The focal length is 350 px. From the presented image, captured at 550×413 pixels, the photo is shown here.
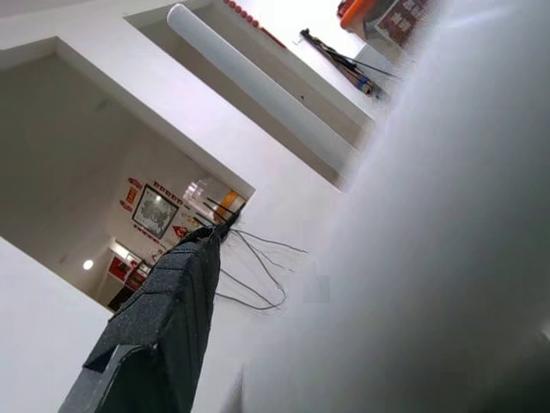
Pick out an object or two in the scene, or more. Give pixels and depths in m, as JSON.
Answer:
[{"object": "blurred white tube", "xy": [448, 224], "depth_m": 0.089}]

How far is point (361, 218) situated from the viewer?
4.50 inches

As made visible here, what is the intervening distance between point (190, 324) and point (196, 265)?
1.6 centimetres

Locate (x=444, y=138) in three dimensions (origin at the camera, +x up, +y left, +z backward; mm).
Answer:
(14, -37, -76)

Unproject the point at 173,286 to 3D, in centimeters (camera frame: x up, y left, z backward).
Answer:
(-1.9, 2.2, -7.5)

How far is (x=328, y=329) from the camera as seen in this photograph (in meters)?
0.110

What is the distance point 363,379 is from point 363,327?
0.014 metres

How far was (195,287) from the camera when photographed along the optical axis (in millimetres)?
82

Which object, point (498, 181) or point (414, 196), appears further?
point (414, 196)

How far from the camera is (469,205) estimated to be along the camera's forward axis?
0.066 m

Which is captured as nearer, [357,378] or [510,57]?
[510,57]

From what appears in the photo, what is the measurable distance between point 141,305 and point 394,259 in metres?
0.070

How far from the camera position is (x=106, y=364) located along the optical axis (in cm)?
6.1

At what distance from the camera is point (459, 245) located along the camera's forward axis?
87 mm

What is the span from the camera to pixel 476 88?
2.89 inches

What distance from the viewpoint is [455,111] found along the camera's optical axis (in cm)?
7.6

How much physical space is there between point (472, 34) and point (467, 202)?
0.045m
